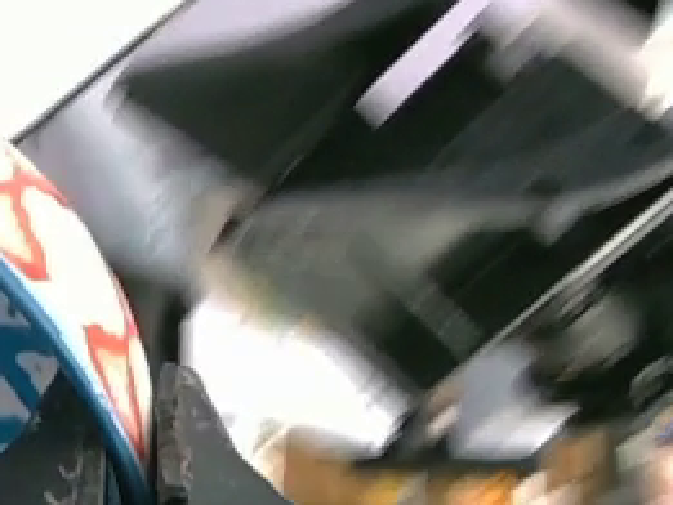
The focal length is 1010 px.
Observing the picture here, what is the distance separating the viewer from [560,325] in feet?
1.18

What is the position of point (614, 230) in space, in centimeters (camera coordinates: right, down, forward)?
(7.4, -0.6, 29.0)

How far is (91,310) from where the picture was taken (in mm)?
111

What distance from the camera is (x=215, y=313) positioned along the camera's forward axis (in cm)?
50.3

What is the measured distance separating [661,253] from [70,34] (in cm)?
31.0

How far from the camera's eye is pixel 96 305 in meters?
0.11

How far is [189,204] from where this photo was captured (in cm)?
93.9

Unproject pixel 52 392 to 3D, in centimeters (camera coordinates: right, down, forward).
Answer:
(-3.4, 1.7, 11.9)

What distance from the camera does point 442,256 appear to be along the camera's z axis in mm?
272

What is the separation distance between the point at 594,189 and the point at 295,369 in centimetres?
31.0

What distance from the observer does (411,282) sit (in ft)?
0.89

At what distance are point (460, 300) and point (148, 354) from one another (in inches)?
8.82

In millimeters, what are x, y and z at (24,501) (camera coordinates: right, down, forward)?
(-27, 22, 86)

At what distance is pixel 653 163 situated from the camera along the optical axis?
0.28 meters

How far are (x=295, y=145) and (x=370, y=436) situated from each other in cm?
31.9

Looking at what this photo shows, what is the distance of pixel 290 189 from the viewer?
336 millimetres
